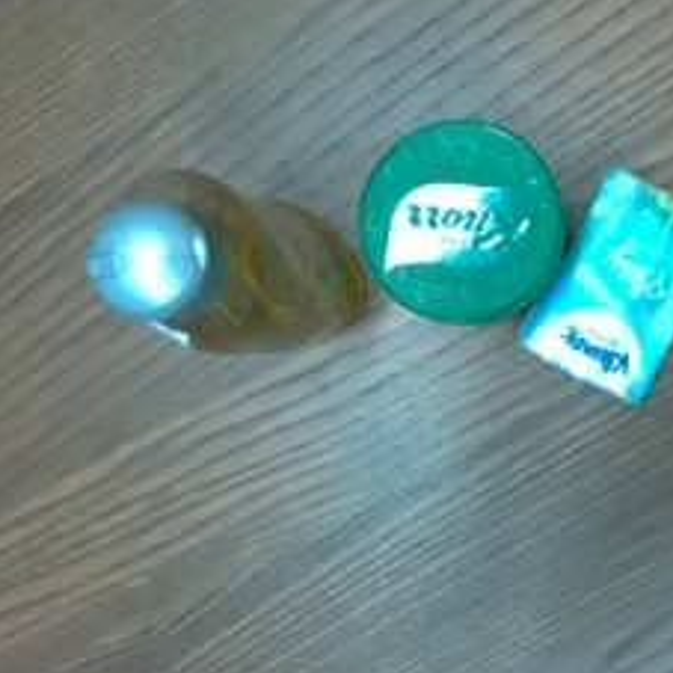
[request] Which way, right or left in the image, would the teal wipes packet at (x=603, y=321) be shoved if the green-lidded jar were pushed straight into it?
[reply] Right
[request] The teal wipes packet at (x=603, y=321) should sit in the middle of the final image. Adding canvas is not allowed, only trimming: which side, right or left?
[reply] Left
[request] If a curtain were drawn across the photo starting from the left edge, would the green-lidded jar be hidden before the centre is?
[reply] No
[request] Scanning the photo from top to bottom, which of the green-lidded jar or the teal wipes packet at (x=603, y=321) would you reach last?
[reply] The teal wipes packet
